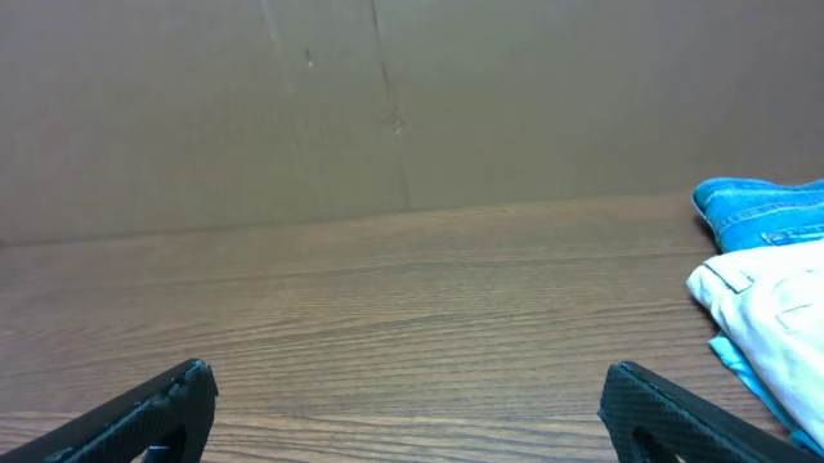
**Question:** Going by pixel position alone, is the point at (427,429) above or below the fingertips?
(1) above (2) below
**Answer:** (2)

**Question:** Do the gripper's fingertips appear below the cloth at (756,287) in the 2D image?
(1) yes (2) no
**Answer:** (1)

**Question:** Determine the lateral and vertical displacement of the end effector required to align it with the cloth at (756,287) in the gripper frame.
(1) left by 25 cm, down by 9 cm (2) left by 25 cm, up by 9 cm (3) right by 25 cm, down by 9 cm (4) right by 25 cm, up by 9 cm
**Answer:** (3)

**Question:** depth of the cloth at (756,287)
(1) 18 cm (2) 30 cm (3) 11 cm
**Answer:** (2)

